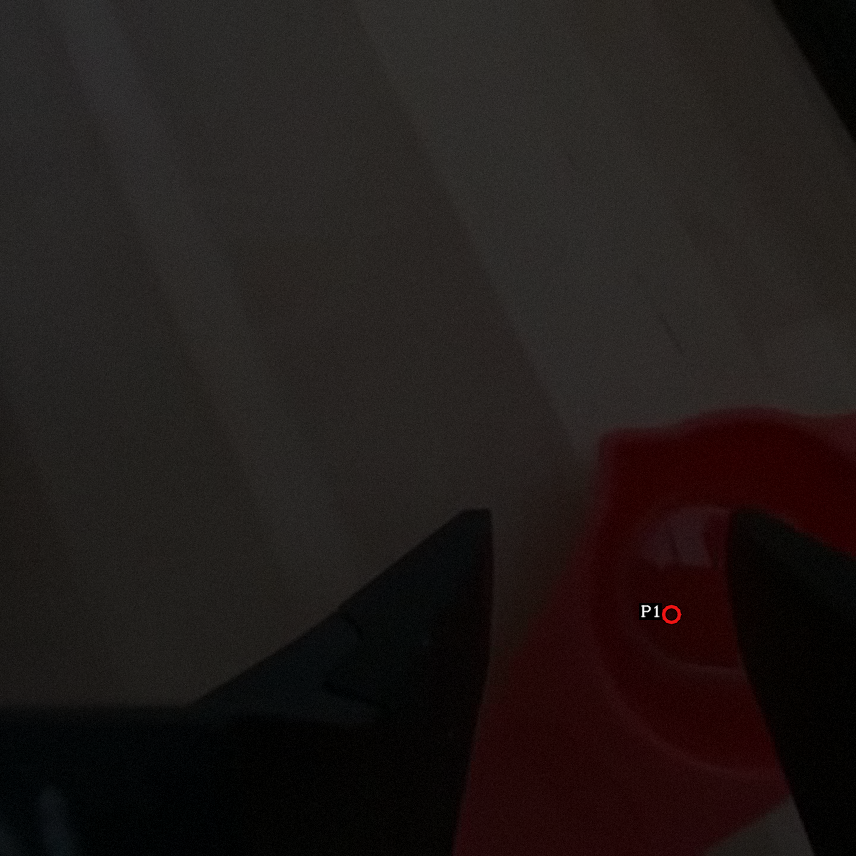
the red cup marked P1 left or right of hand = Right
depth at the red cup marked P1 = 14.1 centimeters
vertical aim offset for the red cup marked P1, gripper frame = 2.6 centimeters down
